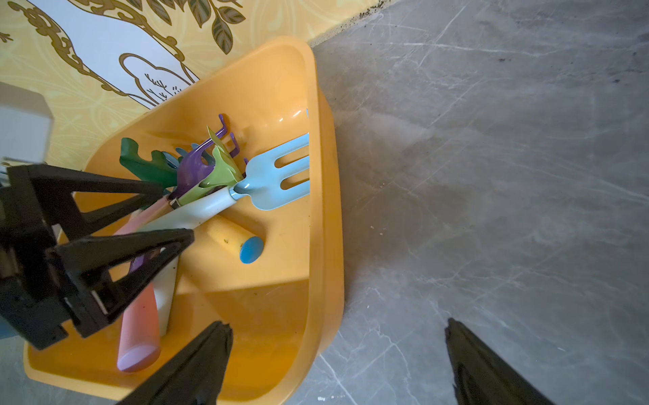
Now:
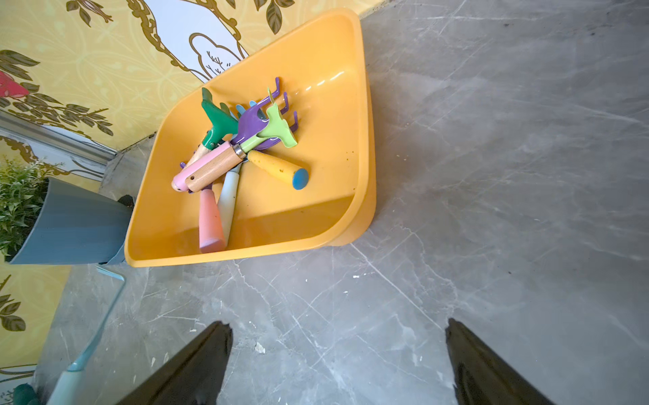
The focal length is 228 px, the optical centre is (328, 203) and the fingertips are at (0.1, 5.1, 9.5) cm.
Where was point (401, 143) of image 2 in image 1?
[376, 210]
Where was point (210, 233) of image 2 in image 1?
[134, 339]
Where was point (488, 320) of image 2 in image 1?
out of view
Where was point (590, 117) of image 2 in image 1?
[623, 200]
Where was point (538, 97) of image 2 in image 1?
[550, 163]
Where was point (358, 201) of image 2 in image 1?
[310, 343]
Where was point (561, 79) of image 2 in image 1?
[578, 141]
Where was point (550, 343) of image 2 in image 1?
out of view
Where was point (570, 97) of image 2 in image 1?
[592, 168]
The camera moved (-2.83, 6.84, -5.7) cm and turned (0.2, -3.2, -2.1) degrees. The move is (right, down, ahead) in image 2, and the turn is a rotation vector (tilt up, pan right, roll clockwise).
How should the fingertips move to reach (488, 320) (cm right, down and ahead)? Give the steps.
Same point in image 1: out of view, so can't triangulate
Depth ≈ 17.0 cm
Right of the camera ≈ 12.0 cm
Down from the camera ≈ 8.2 cm
Offset = (right, down, depth) - fingertips = (12.0, 8.2, 17.0) - (0.1, 5.1, 9.5) = (11.9, 3.1, 7.5) cm
If I closed now, would that point be between the fingertips? no
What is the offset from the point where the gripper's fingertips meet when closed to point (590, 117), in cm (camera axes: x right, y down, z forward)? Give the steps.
Same point in image 1: (623, 200)
Lens distortion: small
Corrected for the turn = (623, 200) rotated by (-0.2, 3.2, 2.1) degrees = (660, 213)
Disparity in y = 213 - 117 = 96 px
Pixels from centre = 213 - 203 = 10 px
Depth = (focal length × move down - pixels from centre × move ahead) / disparity = (228 × 6.84 - 10 × (-5.7)) / 96 = (1559.52 - (-57)) / 96 = 1616.52 / 96 = 16.8 cm
Right of the camera ≈ 19.4 cm
Down from the camera ≈ -6.0 cm
Offset = (right, down, depth) - fingertips = (19.4, -6.0, 16.8) - (0.1, 5.1, 9.5) = (19.3, -11.1, 7.3) cm
If I closed now, would that point be between the fingertips? no
